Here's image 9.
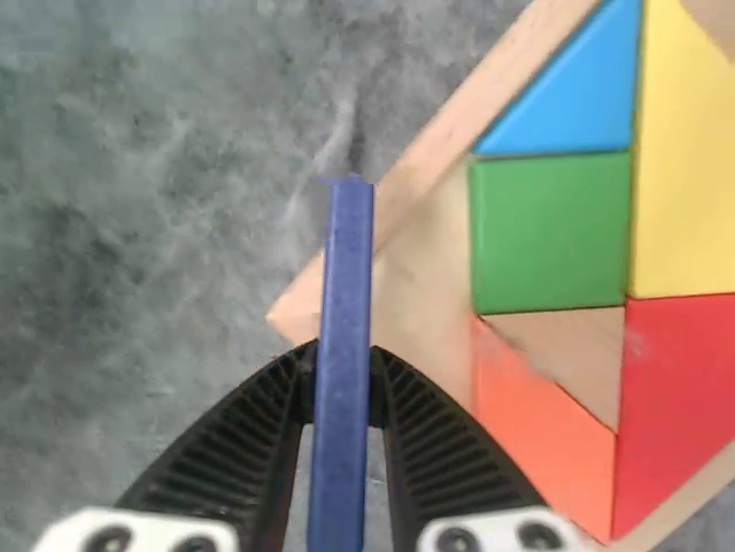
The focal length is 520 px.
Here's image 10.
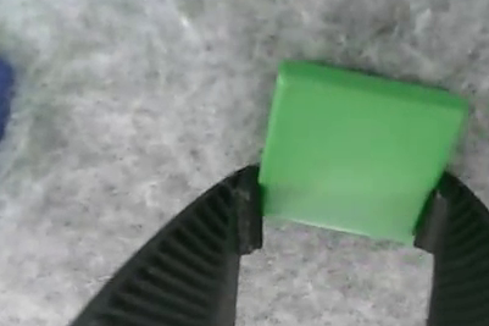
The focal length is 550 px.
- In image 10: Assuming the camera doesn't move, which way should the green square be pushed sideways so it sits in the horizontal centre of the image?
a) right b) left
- b
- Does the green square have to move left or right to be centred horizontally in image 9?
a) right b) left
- b
